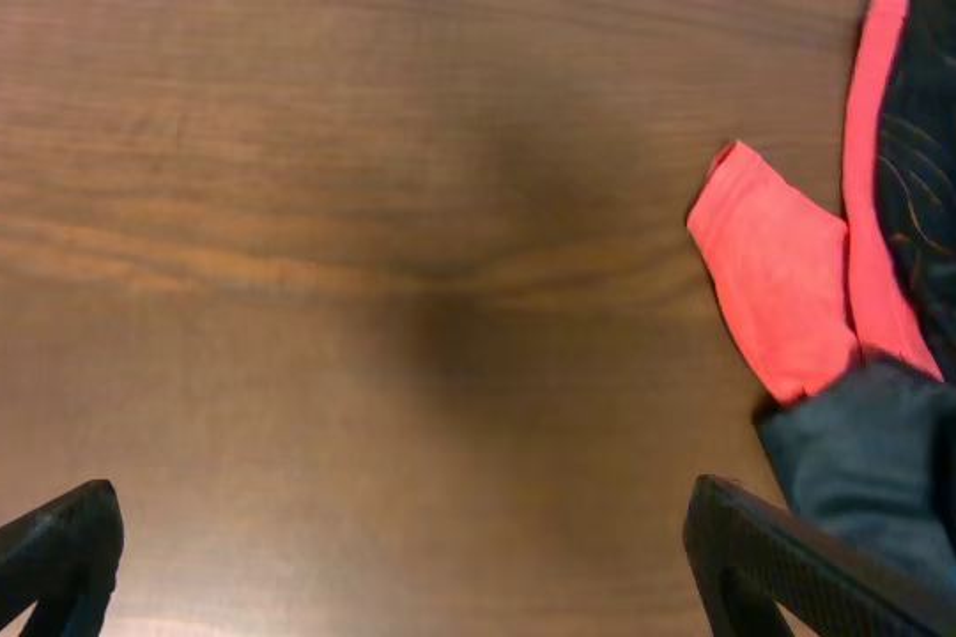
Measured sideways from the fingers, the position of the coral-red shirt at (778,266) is 8in right.
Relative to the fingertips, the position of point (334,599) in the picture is lower.
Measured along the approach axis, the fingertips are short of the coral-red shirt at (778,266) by 9in.
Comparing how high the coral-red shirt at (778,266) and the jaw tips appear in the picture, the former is higher.
